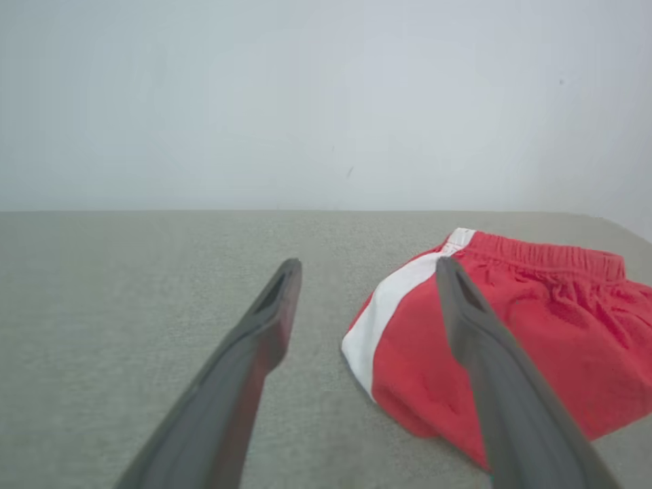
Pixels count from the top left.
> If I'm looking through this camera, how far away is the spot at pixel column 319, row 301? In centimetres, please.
26.3 centimetres
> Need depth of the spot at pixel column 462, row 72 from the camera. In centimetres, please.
52.9 centimetres
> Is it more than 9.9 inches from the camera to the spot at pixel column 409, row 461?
nope
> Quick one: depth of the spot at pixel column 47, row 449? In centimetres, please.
16.3 centimetres
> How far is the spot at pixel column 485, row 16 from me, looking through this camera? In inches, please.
19.3 inches
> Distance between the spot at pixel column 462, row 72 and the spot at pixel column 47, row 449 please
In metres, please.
0.644 metres
